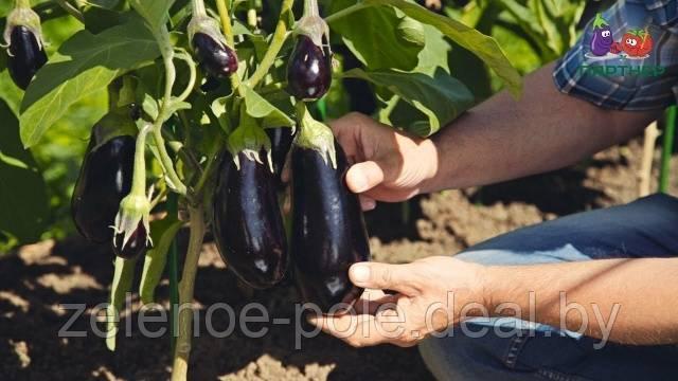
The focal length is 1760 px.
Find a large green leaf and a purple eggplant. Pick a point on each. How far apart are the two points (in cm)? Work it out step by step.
Large green leaf: at (83, 73), depth ≈ 171.3 cm
Purple eggplant: at (325, 229), depth ≈ 181.8 cm
Difference across the image ≈ 28.2 cm
Depth difference = 181.8 - 171.3 = 10.5 cm
Distance = √(difference across the image² + depth difference²) = √(28.2² + 10.5²) = 30.1 cm
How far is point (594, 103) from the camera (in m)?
2.25
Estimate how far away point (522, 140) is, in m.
2.24
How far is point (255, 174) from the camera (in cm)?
176.5
